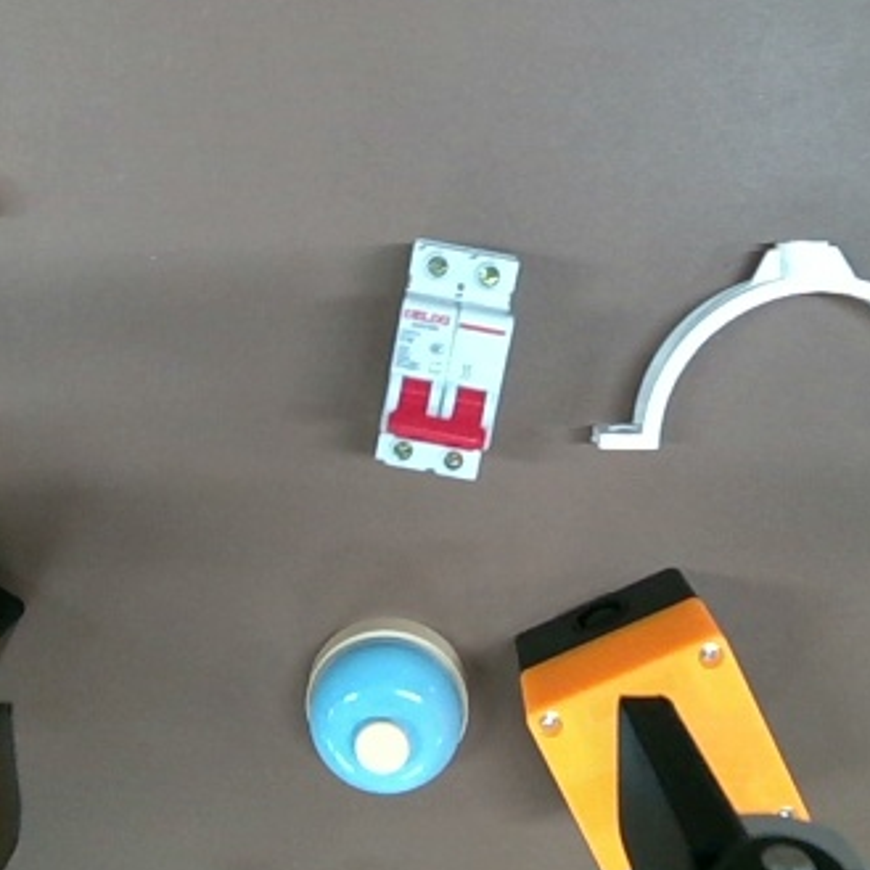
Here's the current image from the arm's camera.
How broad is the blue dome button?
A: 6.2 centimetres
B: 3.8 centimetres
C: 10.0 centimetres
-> A
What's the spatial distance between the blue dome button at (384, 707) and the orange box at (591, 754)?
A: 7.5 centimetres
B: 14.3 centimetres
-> A
